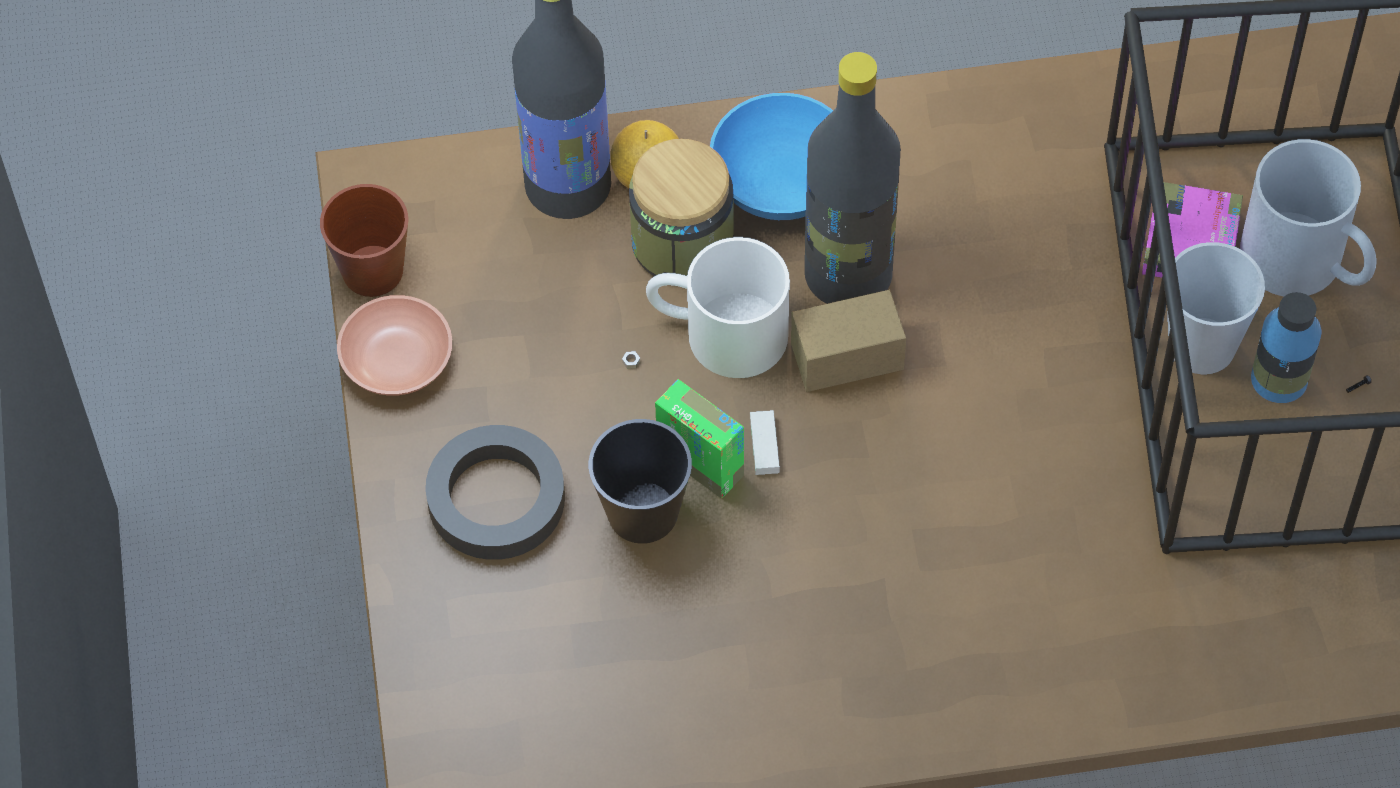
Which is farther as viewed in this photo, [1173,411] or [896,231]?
[896,231]

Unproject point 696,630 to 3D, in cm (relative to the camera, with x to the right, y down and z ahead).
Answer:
(-0.3, 19.2, 282.9)

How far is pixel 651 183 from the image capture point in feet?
9.59

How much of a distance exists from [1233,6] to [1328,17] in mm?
1029

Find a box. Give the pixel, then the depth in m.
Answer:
[705,437], 2.823 m

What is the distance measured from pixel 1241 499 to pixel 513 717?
0.61 metres

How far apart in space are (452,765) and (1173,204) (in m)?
0.79

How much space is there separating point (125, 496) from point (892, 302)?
102.3 centimetres

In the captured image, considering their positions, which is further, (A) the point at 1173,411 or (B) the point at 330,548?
(B) the point at 330,548

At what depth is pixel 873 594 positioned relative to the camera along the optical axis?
2843mm

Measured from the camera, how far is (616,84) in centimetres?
384.1

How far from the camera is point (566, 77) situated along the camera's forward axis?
2859mm

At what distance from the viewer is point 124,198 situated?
377.4 cm

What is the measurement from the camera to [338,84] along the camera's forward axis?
3.85 m

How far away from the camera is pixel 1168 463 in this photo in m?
2.83

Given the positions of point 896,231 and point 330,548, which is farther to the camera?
point 330,548

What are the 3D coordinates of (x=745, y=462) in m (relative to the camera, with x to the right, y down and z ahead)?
(0.038, 0.057, 2.906)

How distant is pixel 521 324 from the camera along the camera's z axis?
2.98 metres
